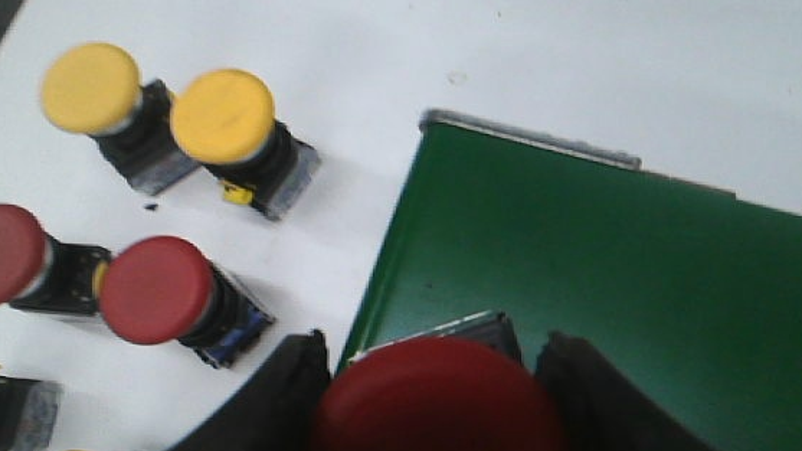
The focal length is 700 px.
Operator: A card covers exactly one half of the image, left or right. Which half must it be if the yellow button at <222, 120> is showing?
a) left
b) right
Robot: b)
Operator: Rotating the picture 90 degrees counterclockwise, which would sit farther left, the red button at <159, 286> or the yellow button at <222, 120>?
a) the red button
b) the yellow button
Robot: b)
